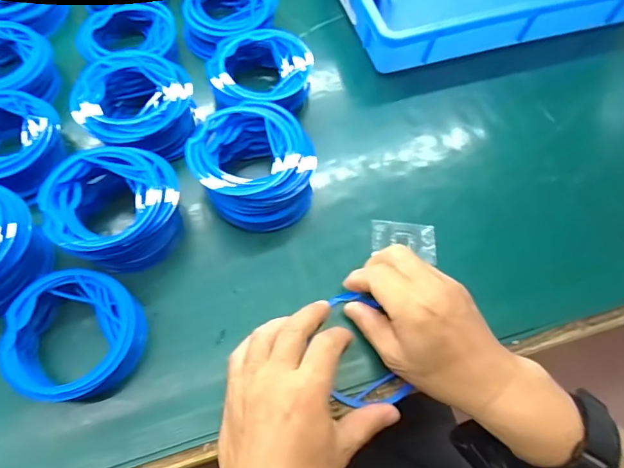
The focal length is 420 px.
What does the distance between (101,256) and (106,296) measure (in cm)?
3.8

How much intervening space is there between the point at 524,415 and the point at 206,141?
1.071 feet

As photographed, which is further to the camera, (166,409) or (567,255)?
(567,255)

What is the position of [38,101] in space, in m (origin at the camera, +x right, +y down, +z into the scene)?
(-0.270, -0.130, 0.391)

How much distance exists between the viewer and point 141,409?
1.030ft

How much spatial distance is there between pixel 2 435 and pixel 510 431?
367 millimetres

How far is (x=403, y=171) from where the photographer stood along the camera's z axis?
1.428 ft

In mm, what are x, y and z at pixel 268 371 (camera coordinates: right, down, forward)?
(-32, 99, 299)

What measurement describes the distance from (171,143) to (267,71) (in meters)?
0.150

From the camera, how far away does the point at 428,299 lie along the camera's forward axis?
302 mm

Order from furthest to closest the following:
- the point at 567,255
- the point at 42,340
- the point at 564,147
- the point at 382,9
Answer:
1. the point at 382,9
2. the point at 564,147
3. the point at 567,255
4. the point at 42,340

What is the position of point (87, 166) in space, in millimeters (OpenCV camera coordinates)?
(-200, -60, 356)

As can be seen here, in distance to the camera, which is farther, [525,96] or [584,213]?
[525,96]

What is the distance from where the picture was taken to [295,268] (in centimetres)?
37.8

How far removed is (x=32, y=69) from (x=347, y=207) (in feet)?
1.178

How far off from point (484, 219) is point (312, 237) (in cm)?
17.1

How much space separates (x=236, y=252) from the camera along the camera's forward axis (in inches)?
15.17

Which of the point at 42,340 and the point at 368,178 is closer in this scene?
the point at 42,340

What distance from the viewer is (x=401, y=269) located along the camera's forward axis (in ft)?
1.070

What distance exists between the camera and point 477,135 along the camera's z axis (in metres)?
0.463

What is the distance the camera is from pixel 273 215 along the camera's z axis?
0.384m

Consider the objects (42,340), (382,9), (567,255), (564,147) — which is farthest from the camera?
(382,9)

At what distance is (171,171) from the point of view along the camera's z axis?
14.30 inches
